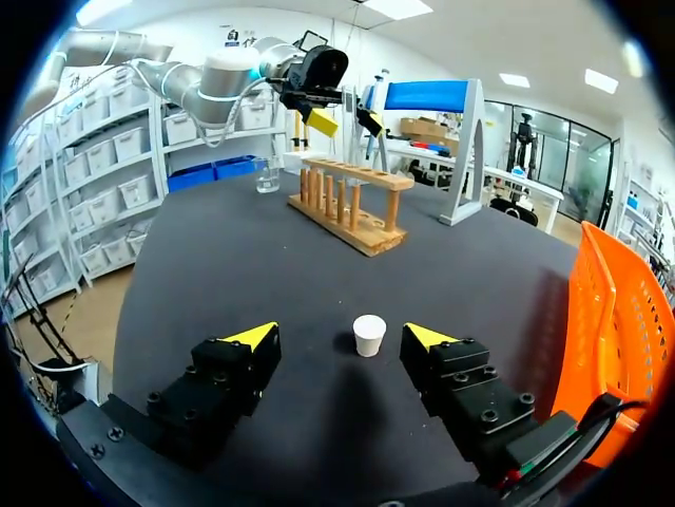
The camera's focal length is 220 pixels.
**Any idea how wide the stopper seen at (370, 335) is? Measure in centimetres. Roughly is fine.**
2cm

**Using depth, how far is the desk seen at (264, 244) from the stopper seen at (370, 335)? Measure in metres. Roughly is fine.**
0.20m

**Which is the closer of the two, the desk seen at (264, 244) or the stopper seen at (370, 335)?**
the stopper

